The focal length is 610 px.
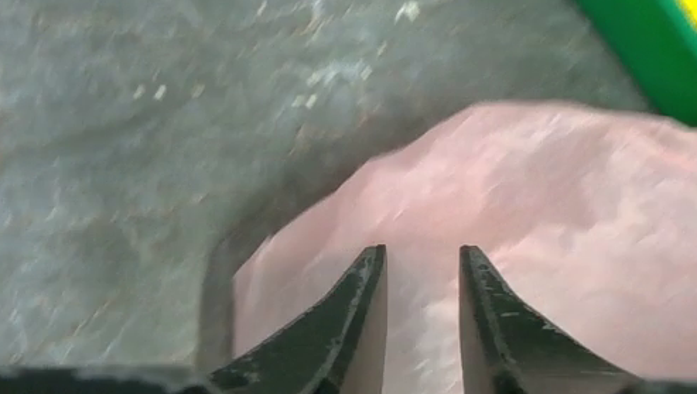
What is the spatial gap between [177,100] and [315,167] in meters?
0.06

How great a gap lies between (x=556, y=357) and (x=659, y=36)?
301mm

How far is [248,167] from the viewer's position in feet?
0.83

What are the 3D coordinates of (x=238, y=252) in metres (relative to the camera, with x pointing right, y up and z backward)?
(-0.042, -0.022, -0.249)

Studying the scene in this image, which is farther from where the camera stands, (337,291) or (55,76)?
(55,76)

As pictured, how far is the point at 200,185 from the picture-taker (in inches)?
9.57

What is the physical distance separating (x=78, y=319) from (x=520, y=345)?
18.0 cm

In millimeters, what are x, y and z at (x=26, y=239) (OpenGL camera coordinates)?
(-105, -14, -216)

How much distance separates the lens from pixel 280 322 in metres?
0.24

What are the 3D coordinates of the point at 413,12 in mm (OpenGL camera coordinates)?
(32, 89, -293)

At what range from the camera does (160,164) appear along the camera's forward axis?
0.24 metres

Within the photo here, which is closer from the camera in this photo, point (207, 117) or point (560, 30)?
point (207, 117)

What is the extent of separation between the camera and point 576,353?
8.3 centimetres

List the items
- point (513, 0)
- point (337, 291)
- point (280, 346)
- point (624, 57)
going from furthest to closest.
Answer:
1. point (624, 57)
2. point (513, 0)
3. point (337, 291)
4. point (280, 346)

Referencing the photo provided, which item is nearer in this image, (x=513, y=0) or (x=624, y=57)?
(x=513, y=0)

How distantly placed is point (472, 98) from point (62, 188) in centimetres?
18.7

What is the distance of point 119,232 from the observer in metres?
0.23

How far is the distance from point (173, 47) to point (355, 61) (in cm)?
7.8

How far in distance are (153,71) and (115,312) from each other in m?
0.09

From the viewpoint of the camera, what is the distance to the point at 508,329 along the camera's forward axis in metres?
0.09

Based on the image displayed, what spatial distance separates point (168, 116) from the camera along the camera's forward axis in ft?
0.78

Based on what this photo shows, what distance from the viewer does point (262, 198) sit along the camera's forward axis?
0.833 feet

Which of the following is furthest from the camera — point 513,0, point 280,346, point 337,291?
point 513,0
